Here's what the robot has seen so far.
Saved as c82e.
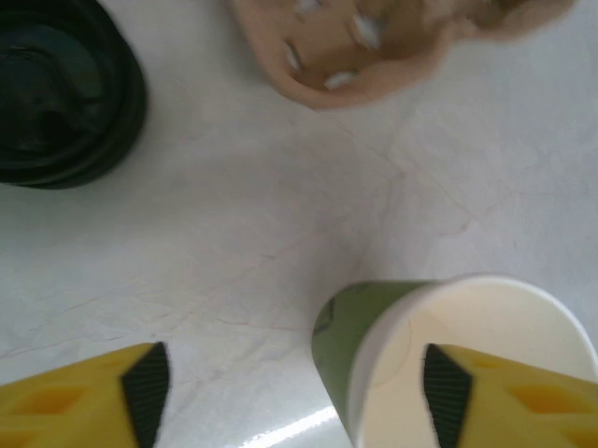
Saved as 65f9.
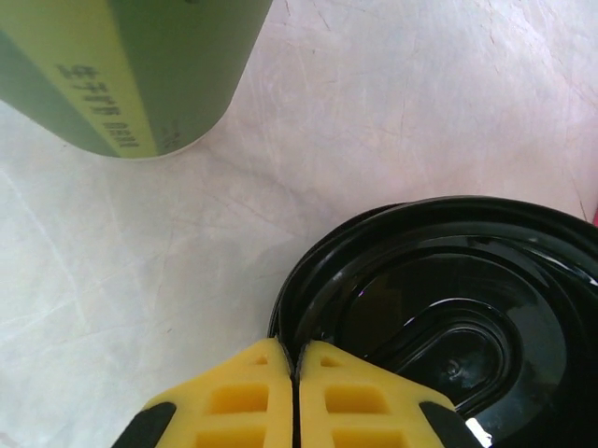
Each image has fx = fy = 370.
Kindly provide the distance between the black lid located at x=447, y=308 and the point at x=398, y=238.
1.4 inches.
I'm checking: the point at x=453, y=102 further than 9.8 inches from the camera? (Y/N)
N.
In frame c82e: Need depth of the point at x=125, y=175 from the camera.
7.7 inches.
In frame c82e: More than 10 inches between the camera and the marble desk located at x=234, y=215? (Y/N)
N.
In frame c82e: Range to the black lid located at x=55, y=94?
6.7 inches.
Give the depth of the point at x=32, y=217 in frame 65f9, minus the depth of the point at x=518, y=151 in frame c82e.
-5.3 inches.
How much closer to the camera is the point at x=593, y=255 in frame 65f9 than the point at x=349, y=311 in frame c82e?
3.3 inches.
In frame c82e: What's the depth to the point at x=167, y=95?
8.0 inches.
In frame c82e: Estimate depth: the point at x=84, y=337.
7.4 inches.
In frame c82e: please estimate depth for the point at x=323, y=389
8.4 inches.
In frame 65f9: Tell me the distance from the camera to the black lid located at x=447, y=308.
4.1 inches.
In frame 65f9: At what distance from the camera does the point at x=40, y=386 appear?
4.3 inches.
